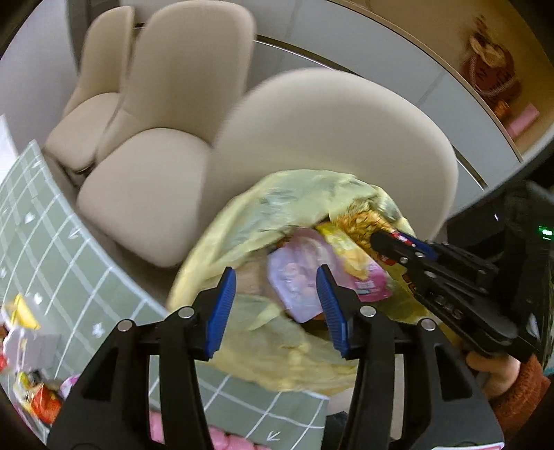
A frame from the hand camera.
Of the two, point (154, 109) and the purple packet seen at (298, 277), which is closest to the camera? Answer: the purple packet seen at (298, 277)
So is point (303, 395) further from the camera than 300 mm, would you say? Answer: nope
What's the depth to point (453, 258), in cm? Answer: 13.3 cm
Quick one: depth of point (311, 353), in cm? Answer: 13.3 cm
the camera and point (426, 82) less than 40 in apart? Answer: yep
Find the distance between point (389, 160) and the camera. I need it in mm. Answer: 231 mm
